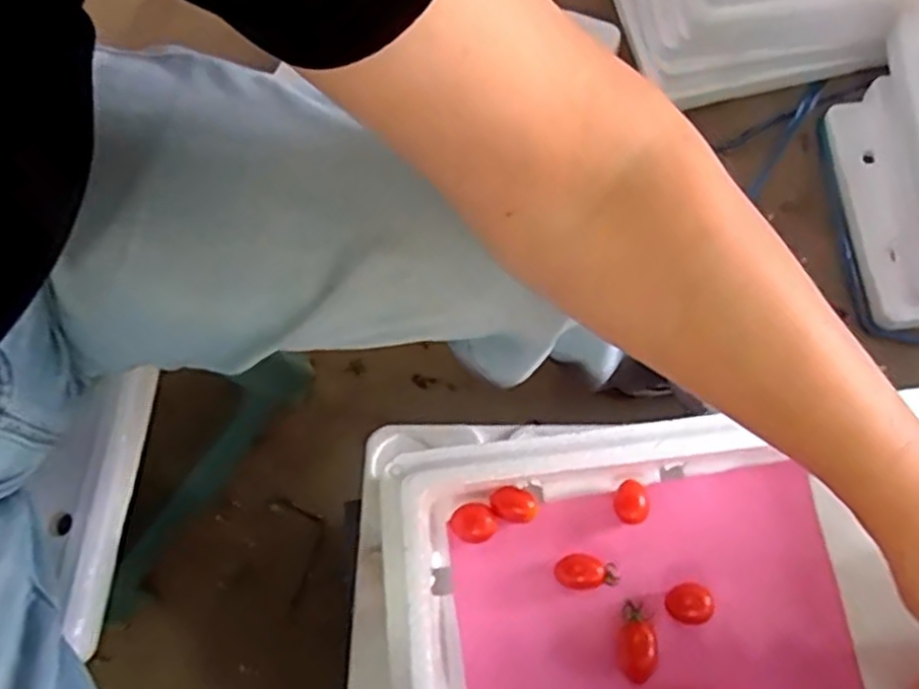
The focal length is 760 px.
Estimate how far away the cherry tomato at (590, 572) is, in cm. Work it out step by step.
Edge pixels: (553, 572), (617, 572)
True span ≈ 3.8 cm
Apparent span = 617 - 553 = 64 px
Distance from the camera = focal length * true span / apparent span = 760 * 3.8 / 64 = 45.1 cm
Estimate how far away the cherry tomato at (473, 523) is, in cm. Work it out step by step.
Edge pixels: (447, 523), (499, 523)
True span ≈ 3.1 cm
Apparent span = 499 - 447 = 52 px
Distance from the camera = focal length * true span / apparent span = 760 * 3.1 / 52 = 45.3 cm
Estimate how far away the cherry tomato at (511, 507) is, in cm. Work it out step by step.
Edge pixels: (489, 504), (540, 504)
True span ≈ 3.1 cm
Apparent span = 540 - 489 = 51 px
Distance from the camera = focal length * true span / apparent span = 760 * 3.1 / 51 = 46.2 cm
